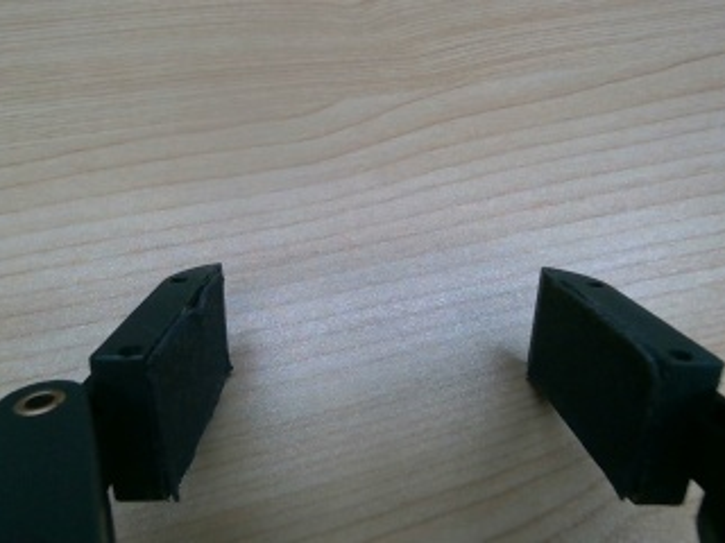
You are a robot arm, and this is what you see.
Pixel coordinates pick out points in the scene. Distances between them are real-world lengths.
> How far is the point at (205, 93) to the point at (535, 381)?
12.1 centimetres
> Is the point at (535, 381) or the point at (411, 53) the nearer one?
the point at (535, 381)
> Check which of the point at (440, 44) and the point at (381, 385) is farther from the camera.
the point at (440, 44)
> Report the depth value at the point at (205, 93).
14.6 centimetres
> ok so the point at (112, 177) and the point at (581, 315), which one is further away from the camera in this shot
the point at (112, 177)
